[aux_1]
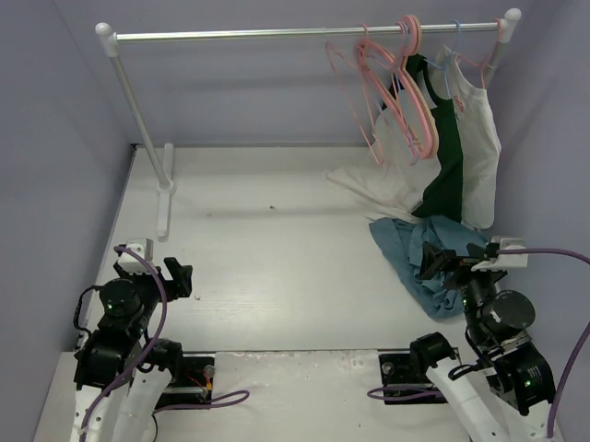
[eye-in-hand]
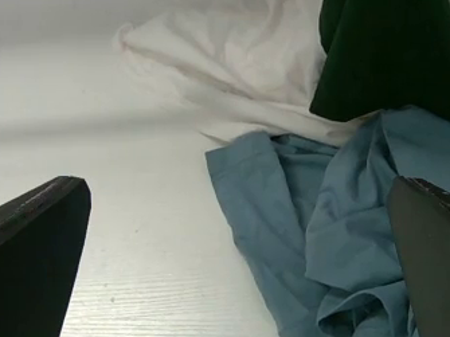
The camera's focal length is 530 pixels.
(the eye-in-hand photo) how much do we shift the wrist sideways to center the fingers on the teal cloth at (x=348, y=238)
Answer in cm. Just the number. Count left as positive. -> -8.9
